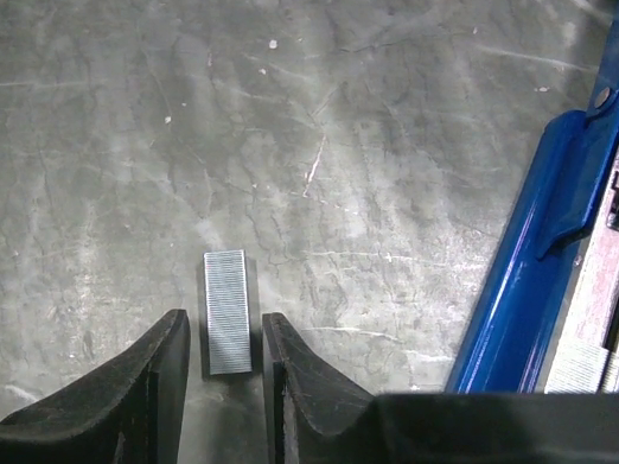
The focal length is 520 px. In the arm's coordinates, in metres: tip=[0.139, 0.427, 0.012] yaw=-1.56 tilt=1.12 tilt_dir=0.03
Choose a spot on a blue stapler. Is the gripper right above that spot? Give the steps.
Blue stapler: at (606, 312)
Spot straight below the gripper: (224, 326)
Error right in the picture ≈ 0.095 m
Error up in the picture ≈ 0.000 m
Picture right, in the arm's axes = (cos(yaw), sin(yaw)) = (cos(-1.56), sin(-1.56)) = (0.011, -1.000)
Picture up, in the arm's axes = (-sin(yaw), cos(yaw)) = (1.000, 0.011)
Move = error right × picture right + error up × picture up = 0.095 × (0.011, -1.000) + 0.000 × (1.000, 0.011) = (0.001, -0.095) m
New position = tip + move = (0.139, 0.427) + (0.001, -0.095) = (0.140, 0.332) m
Length of the move = √(0.001² + (-0.095)²) = 0.095 m
Lined up (within 0.02 m)? 0.095 ≥ 0.02, so no
